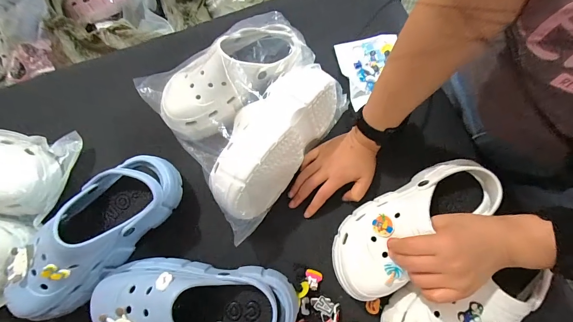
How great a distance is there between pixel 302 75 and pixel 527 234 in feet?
1.098

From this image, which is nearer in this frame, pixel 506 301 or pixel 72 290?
pixel 506 301

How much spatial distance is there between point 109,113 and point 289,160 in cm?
34.2

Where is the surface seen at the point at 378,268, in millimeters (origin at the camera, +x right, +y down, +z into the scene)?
(118, 138, 373)

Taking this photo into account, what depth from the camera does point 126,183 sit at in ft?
1.400

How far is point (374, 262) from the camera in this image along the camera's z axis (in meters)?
0.377

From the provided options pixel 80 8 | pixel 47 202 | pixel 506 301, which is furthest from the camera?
pixel 80 8

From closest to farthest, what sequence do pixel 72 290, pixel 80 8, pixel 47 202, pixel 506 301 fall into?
pixel 506 301 → pixel 72 290 → pixel 47 202 → pixel 80 8

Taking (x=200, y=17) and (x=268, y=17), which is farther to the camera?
(x=200, y=17)

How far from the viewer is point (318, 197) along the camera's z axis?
45.3 cm

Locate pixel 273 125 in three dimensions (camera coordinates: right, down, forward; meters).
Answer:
(-0.017, -0.050, 0.400)

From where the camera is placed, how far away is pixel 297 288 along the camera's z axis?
42.4 centimetres

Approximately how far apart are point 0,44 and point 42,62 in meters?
0.362

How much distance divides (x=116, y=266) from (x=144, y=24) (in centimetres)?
72.3

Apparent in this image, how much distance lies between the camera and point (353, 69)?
528 mm

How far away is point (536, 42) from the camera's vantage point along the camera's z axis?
243 millimetres

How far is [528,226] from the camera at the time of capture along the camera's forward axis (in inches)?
11.72

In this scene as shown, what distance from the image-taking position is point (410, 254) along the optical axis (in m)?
0.322

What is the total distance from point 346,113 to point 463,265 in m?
0.287

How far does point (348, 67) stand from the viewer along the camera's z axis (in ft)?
1.735

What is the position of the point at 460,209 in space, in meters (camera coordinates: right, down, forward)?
(0.244, 0.068, 0.409)

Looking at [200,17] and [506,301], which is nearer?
[506,301]

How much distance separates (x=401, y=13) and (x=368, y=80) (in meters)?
0.168
